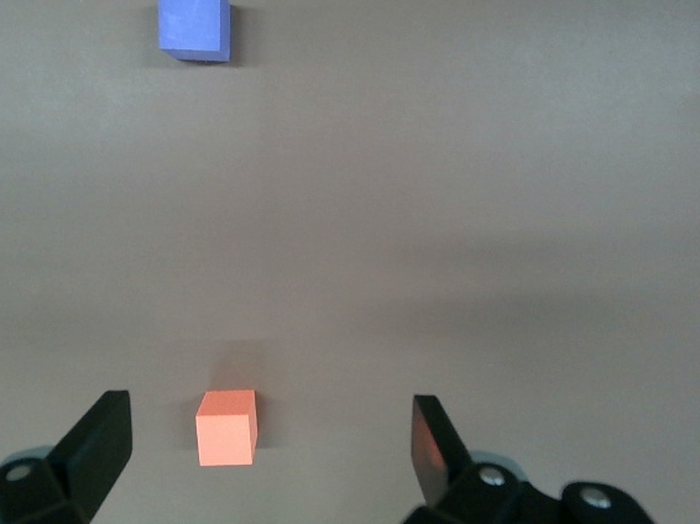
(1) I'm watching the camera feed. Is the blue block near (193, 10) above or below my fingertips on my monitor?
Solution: above
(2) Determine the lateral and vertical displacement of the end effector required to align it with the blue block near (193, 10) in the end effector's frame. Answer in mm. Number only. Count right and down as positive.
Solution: -95, -234
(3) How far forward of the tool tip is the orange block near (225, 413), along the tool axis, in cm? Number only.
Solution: 36.1
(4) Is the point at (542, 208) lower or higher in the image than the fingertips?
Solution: higher
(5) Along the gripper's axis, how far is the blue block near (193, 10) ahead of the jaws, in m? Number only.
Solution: 0.324
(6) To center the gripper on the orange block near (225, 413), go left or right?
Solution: left
